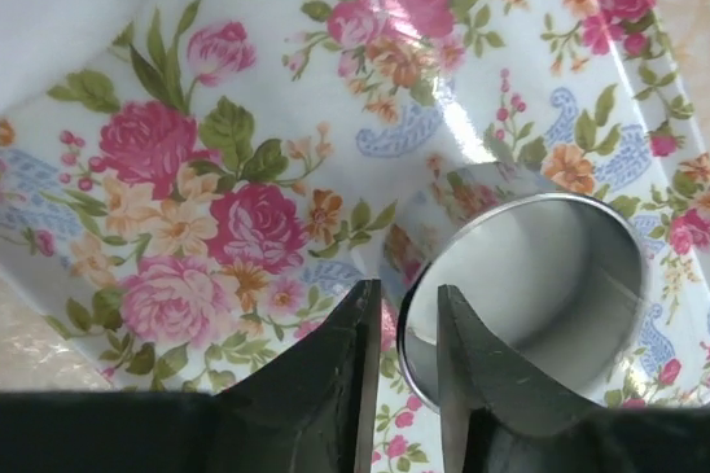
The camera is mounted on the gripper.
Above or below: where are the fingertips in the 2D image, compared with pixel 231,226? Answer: Below.
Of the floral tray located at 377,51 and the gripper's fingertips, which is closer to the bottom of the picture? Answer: The gripper's fingertips.
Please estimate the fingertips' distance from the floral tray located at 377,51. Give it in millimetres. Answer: About 81 millimetres.
